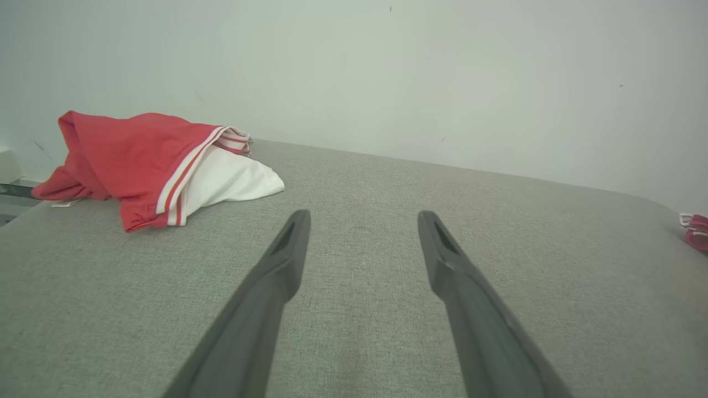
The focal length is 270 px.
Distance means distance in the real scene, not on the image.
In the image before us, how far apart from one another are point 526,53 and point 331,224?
59.5cm

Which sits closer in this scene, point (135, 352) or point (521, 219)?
point (135, 352)

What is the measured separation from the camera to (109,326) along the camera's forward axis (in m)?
0.178

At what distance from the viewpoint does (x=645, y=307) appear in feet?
0.821

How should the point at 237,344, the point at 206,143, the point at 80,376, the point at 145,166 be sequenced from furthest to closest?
the point at 206,143
the point at 145,166
the point at 80,376
the point at 237,344

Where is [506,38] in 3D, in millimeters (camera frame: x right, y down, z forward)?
(323, -357, 540)

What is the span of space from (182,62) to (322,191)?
494 mm

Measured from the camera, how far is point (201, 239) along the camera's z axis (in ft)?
0.806

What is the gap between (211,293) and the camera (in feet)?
0.678

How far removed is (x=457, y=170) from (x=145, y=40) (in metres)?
0.685

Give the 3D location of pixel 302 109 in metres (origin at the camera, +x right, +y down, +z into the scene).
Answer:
(-0.113, -0.231, 0.612)

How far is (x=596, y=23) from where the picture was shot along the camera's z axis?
1.708 ft

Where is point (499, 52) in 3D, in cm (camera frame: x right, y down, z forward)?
(31.5, -33.4, 55.3)

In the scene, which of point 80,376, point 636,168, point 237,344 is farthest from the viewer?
point 636,168

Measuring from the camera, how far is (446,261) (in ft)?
0.271

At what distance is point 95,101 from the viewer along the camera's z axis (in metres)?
0.598

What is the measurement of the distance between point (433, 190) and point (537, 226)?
0.138 m

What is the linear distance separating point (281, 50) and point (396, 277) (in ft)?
1.758

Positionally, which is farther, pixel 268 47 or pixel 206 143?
pixel 268 47

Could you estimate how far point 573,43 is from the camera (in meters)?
0.541

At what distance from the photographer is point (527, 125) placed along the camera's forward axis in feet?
2.071

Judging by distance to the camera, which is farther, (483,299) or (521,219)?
(521,219)

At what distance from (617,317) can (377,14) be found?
60.0 cm
